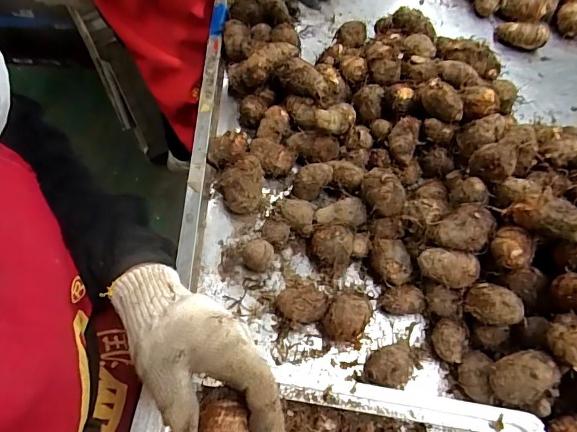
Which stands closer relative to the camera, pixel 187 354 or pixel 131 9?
pixel 187 354

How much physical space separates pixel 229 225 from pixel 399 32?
1.313 ft

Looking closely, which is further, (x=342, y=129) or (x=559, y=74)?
(x=559, y=74)

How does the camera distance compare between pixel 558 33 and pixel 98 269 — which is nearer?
pixel 98 269

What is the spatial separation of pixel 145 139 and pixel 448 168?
3.775 ft

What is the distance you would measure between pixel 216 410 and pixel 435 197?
0.37 m

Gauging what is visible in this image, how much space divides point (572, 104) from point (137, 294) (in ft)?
2.29

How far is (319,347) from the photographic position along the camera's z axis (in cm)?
46.3

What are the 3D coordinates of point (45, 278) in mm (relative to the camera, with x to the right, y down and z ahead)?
(-137, 35, 225)

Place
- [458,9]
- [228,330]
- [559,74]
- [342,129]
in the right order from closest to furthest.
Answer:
[228,330] < [342,129] < [559,74] < [458,9]

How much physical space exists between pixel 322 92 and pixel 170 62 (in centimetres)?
31.3

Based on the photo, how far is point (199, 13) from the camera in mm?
707

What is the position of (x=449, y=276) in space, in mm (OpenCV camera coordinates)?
(175, 66, 448)

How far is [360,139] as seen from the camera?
55.8 cm

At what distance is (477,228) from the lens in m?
0.44

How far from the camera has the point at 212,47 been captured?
0.61m

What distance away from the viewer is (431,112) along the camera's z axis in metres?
0.53

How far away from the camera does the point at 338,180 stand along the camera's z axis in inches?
20.58

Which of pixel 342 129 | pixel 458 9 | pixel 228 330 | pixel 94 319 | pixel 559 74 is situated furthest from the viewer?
pixel 458 9

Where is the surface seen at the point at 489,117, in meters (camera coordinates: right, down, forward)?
(0.247, -0.122, 0.509)

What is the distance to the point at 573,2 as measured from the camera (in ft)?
2.28

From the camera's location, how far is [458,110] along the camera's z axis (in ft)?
1.71

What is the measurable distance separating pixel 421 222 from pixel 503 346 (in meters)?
0.16
